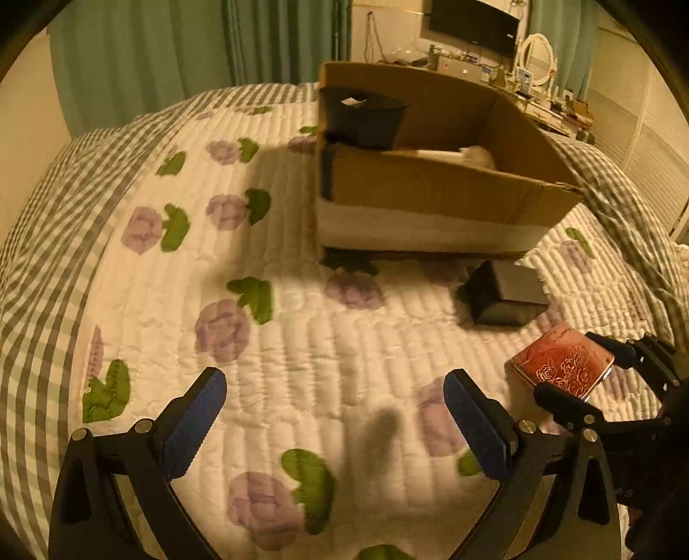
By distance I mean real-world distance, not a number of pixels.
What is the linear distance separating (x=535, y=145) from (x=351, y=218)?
21.7cm

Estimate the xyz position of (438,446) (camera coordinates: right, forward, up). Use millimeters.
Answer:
(59, 124, -85)

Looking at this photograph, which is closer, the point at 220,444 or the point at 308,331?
the point at 220,444

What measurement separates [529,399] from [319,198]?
0.656ft

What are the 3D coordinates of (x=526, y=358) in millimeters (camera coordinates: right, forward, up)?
(133, 145, -45)

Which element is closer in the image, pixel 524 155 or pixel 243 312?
pixel 243 312

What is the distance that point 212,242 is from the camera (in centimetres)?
19.8

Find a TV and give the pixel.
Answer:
[475,25]

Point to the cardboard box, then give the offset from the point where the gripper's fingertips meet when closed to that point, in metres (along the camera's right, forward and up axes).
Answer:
[431,190], offset (0.057, 0.008, 0.095)

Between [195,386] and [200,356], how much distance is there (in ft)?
0.23

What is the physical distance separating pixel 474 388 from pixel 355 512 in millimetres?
93

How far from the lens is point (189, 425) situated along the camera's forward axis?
0.234 feet

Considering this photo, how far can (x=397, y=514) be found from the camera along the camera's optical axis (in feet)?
0.34

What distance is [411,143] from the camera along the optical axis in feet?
0.96

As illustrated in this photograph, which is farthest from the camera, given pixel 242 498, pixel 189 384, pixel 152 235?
pixel 152 235

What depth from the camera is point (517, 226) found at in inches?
6.62

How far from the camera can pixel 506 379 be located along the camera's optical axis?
0.499 feet

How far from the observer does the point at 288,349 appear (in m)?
0.15

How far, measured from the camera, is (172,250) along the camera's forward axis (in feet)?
0.57
